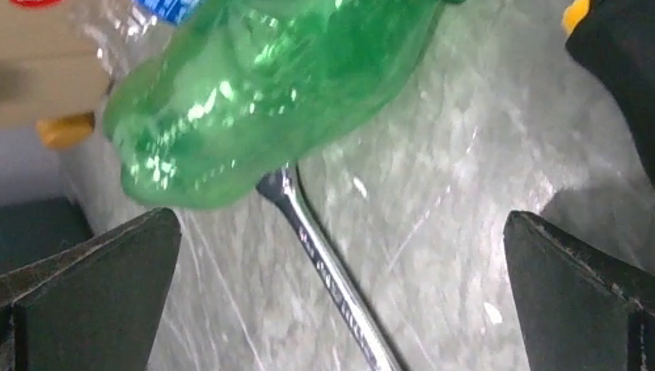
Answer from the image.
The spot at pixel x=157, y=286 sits 13.9 centimetres from the camera.
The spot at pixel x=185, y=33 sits 15.8 centimetres from the camera.
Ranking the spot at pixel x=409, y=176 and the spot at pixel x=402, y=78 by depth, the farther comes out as the spot at pixel x=409, y=176.
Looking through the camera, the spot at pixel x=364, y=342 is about 22.3 centimetres away.
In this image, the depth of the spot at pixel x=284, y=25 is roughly 14.1 centimetres.
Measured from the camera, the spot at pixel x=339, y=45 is 14.2 centimetres away.
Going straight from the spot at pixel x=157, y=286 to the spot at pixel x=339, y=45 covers 7.3 centimetres.
